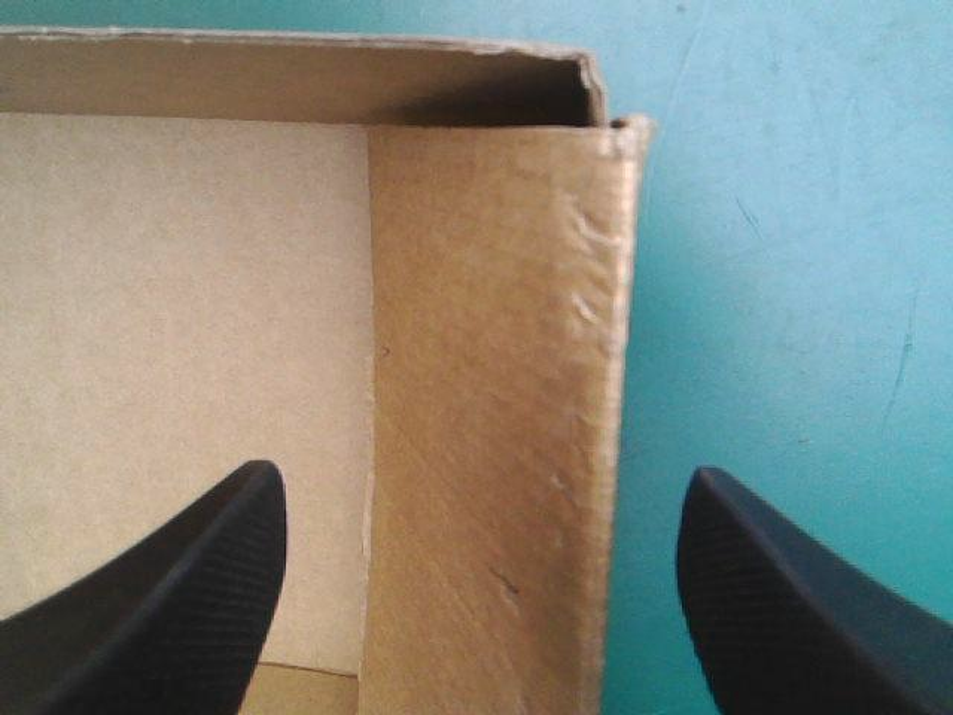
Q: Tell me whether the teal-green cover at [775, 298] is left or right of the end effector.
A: right
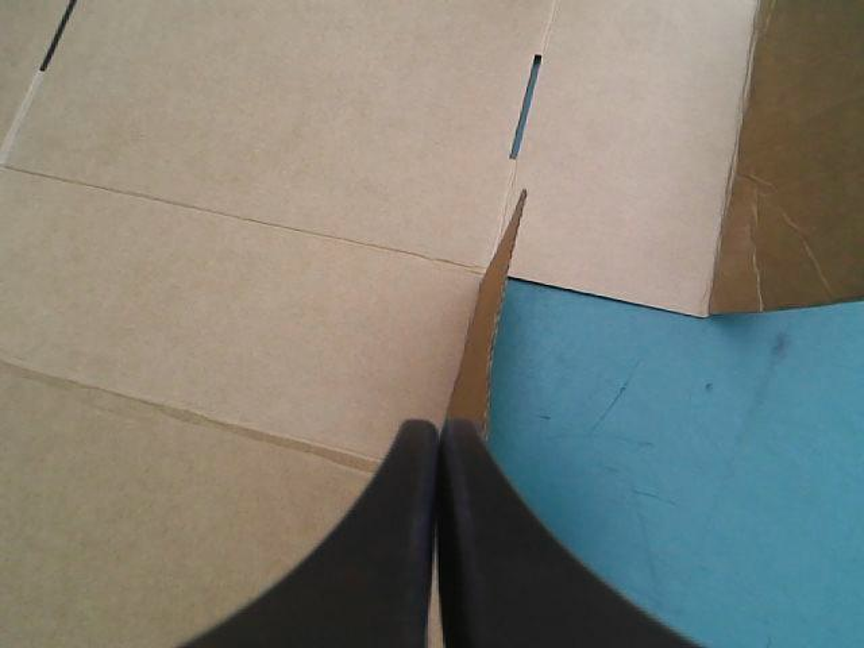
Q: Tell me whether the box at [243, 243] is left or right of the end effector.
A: left
